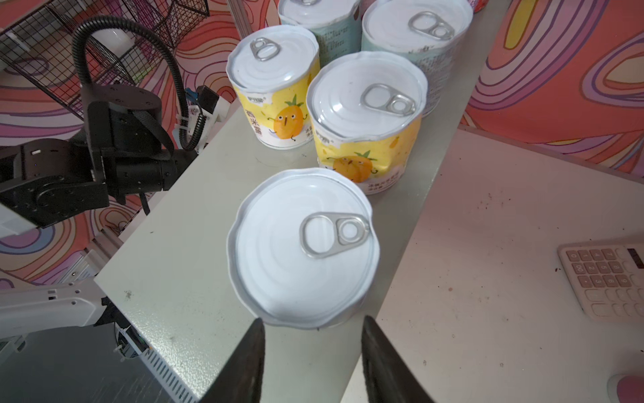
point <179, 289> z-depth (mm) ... 175
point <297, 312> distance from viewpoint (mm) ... 95
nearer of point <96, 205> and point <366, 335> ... point <366, 335>
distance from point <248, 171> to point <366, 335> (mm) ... 166
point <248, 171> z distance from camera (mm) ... 212
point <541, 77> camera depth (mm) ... 465
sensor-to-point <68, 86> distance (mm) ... 475
